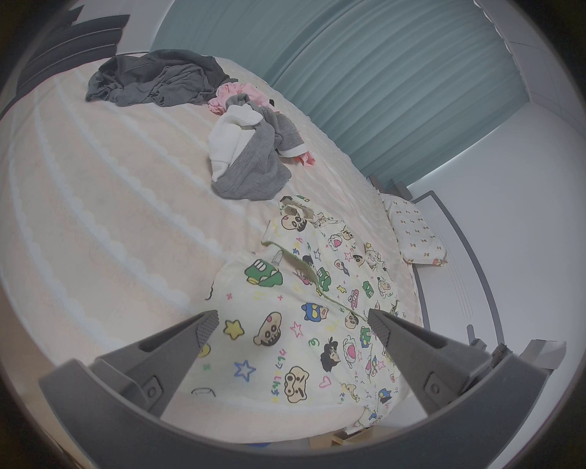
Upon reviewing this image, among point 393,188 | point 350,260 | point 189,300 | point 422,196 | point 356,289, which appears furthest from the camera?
point 393,188

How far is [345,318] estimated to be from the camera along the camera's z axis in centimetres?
28.5

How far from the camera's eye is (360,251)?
0.454 meters

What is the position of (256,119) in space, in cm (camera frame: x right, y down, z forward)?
(-6.9, -22.2, 26.1)

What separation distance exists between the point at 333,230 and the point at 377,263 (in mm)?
246

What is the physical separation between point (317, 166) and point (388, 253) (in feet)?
1.636

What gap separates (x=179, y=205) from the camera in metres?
0.186

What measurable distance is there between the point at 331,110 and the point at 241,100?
1222 millimetres

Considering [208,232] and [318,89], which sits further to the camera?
[318,89]

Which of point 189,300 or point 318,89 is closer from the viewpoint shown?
point 189,300

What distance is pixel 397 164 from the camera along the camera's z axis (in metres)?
1.382

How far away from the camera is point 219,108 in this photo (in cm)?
31.9

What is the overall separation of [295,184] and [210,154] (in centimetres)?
23.2

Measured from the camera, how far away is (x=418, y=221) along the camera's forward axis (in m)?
1.013

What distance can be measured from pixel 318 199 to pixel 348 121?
4.068 feet

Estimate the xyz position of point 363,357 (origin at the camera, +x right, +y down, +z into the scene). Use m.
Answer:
(0.154, 0.265, 0.269)

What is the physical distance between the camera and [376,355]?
29.9 cm

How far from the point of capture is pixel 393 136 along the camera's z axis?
1.171m

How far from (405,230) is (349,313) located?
91.1 centimetres

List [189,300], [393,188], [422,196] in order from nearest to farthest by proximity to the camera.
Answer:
1. [189,300]
2. [422,196]
3. [393,188]

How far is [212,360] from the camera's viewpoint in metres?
0.126

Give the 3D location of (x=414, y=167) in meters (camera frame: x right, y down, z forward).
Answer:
(1.297, -0.712, 1.349)
